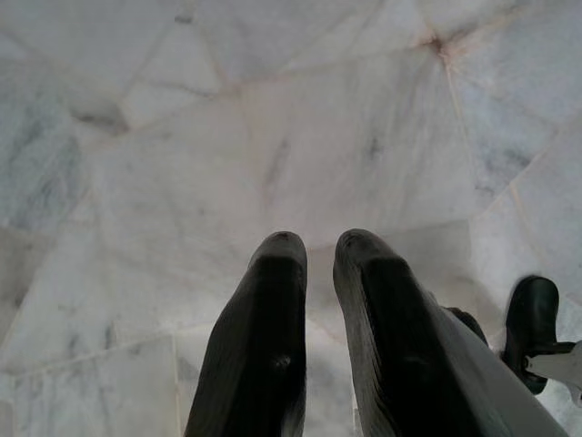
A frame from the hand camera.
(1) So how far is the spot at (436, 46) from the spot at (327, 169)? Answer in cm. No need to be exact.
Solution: 30 centimeters
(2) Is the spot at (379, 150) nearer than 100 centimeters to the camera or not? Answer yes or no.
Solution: Yes
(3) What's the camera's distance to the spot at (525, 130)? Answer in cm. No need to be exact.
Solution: 66 centimeters
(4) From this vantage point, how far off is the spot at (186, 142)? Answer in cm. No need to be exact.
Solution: 71 centimeters
